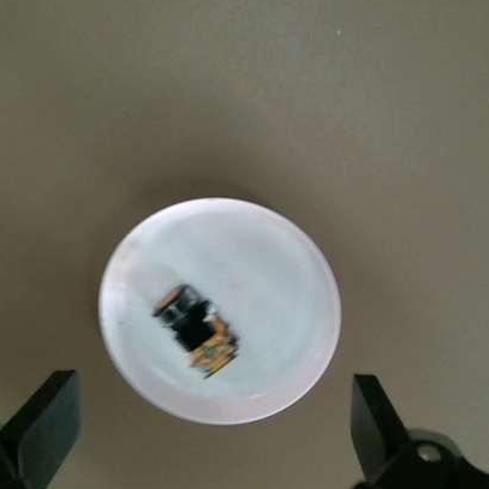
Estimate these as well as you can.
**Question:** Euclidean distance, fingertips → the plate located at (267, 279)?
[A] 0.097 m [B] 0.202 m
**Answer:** B

